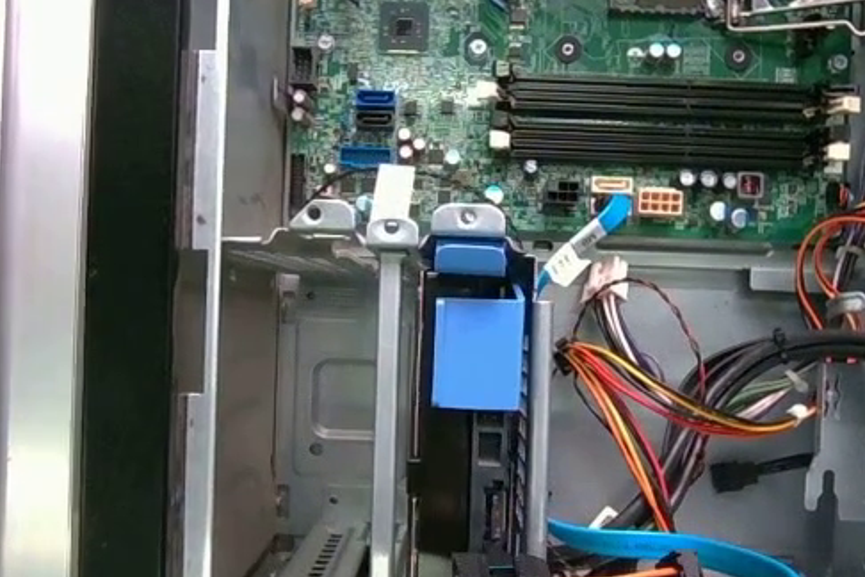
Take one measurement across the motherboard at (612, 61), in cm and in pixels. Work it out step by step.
True size ≈ 24.4 cm
Opposite edges: (291, 61), (849, 61)
Size in the image = 849 - 291 = 558 px
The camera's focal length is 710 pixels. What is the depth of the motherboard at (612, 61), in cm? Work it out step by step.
Distance = focal length * true size / size in the image = 710 * 24.4 / 558 = 31.0 cm
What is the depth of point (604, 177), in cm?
30.5
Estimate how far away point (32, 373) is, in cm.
32.7
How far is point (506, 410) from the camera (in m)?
0.168
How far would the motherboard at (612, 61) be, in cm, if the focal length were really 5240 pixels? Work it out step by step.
Distance = focal length * true size / size in the image = 5240 * 24.4 / 558 = 229.1 cm
